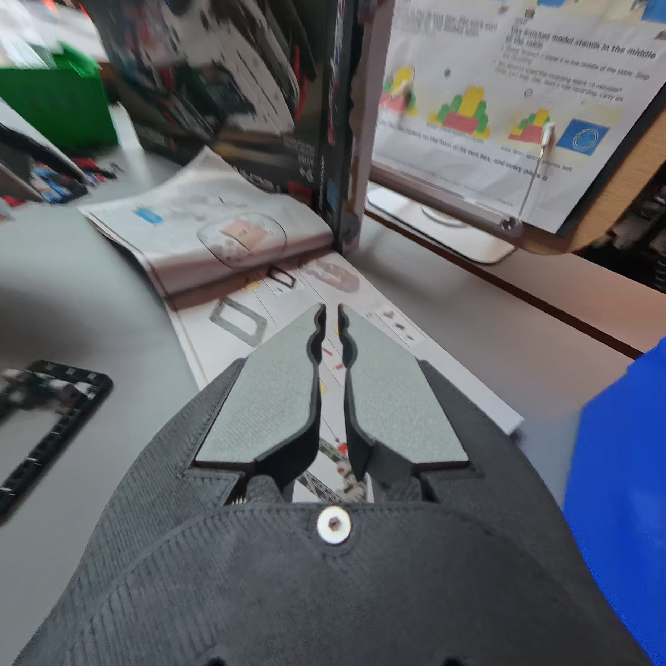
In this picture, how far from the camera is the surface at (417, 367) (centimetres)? 9.2 centimeters
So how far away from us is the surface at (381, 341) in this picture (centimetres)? 10.5 centimeters
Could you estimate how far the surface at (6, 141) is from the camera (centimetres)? 18.9 centimeters
